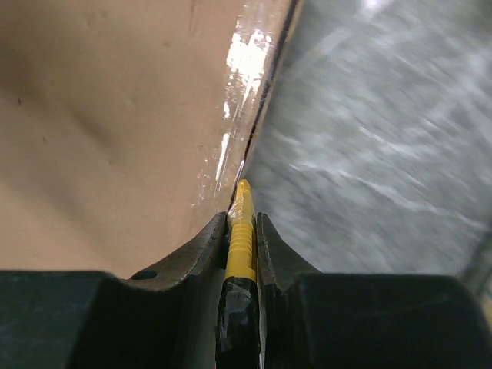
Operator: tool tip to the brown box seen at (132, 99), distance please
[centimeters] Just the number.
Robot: 11.4
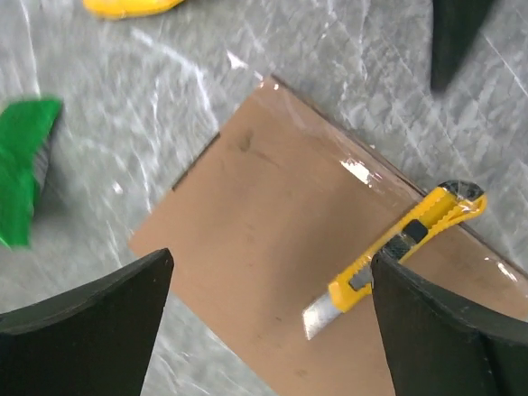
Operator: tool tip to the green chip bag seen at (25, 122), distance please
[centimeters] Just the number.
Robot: 34.2
